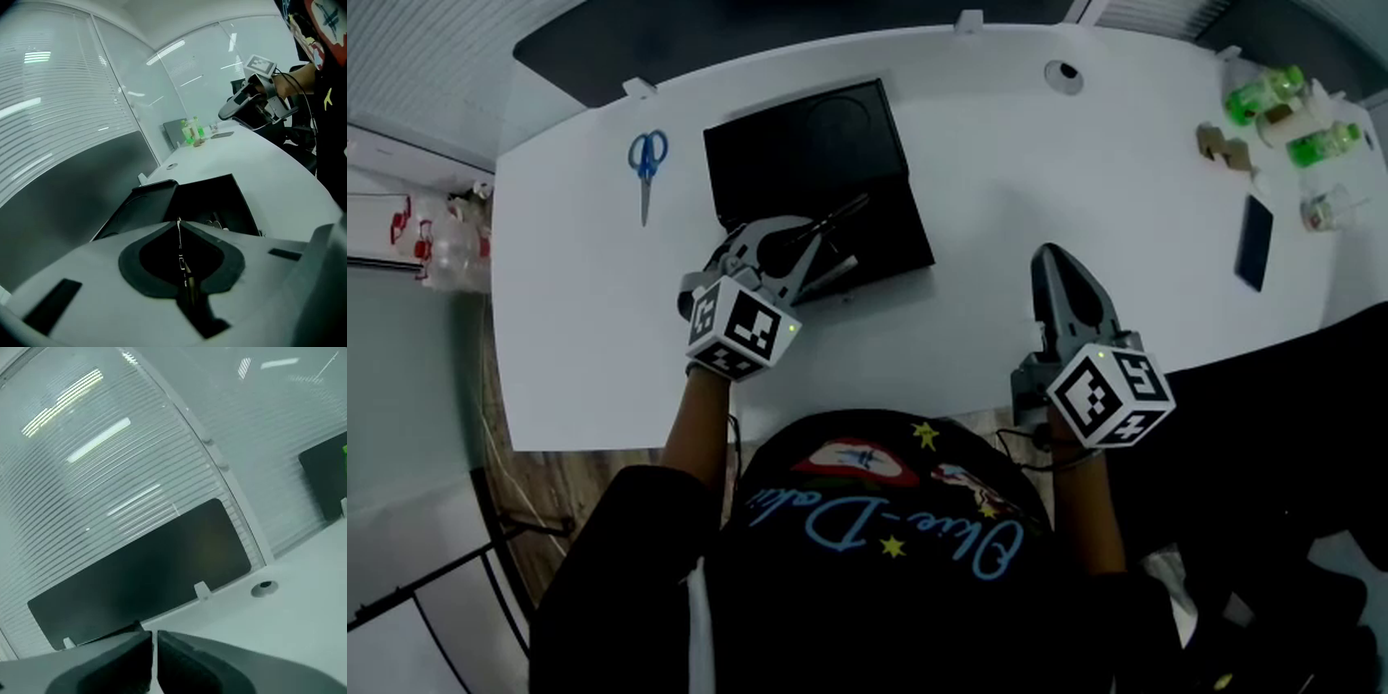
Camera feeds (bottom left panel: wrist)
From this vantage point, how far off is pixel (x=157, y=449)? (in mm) 536 millimetres.
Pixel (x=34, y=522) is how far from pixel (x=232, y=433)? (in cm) 77.0 centimetres.
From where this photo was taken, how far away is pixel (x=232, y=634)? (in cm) 26.9 centimetres.
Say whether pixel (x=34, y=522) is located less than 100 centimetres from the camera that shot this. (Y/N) Y.
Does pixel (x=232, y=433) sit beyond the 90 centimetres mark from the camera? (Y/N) N.
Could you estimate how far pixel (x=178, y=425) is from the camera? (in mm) 537 millimetres.
